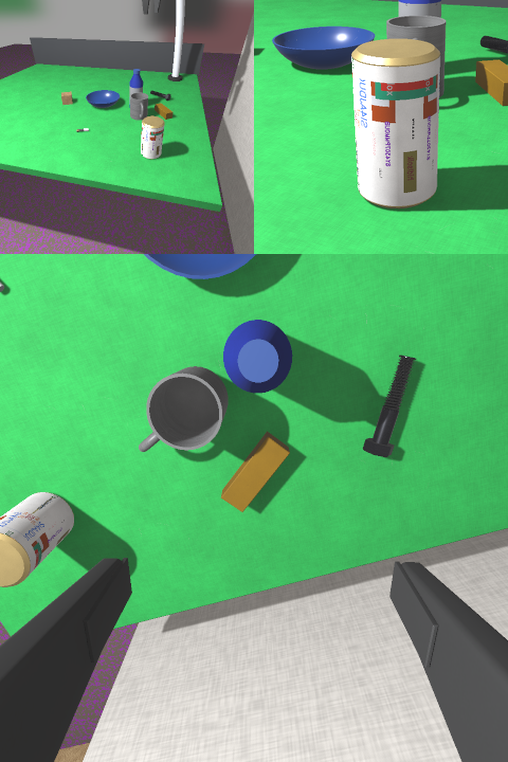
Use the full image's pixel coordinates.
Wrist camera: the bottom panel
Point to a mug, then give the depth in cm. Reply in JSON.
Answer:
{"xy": [185, 409], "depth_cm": 48.1}

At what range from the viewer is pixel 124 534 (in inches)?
21.66

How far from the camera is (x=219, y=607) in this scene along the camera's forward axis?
1005 mm

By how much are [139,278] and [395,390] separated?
0.300 metres

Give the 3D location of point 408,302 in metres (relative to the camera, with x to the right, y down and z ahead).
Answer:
(0.166, -0.221, 0.441)

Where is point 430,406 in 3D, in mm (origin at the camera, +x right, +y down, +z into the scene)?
(208, -120, 483)

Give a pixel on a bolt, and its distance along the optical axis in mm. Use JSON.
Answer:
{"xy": [390, 411], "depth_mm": 461}

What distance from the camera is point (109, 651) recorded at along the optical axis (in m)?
1.408

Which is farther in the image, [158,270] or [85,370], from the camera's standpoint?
[85,370]

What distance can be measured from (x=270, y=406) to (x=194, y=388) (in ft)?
0.294

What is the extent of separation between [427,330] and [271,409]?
0.629ft

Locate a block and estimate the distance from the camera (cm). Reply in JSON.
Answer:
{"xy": [255, 471], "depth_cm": 48.4}

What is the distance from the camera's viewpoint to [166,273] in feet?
1.415

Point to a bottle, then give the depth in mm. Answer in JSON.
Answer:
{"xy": [257, 355], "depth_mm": 300}

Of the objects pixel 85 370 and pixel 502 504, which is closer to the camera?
pixel 85 370

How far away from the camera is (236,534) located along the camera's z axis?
54.9cm

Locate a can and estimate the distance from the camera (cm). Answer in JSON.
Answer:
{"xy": [19, 540], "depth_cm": 42.6}

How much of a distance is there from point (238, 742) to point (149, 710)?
20.7cm

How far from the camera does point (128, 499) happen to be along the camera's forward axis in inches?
20.89

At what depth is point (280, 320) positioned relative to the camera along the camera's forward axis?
0.448m

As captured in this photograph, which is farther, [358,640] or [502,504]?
[358,640]

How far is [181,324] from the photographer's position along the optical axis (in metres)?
0.450
